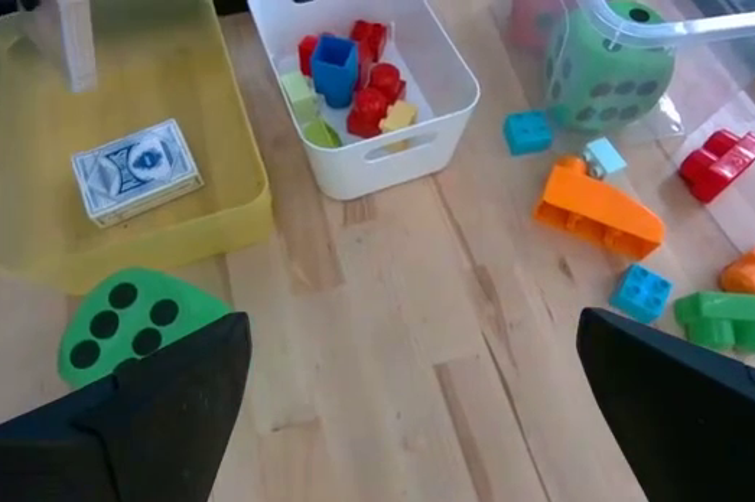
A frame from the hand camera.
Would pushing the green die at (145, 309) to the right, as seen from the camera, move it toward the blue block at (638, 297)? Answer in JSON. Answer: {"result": "yes"}
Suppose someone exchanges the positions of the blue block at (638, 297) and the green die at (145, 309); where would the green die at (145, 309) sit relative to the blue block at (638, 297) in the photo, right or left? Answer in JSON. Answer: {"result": "right"}
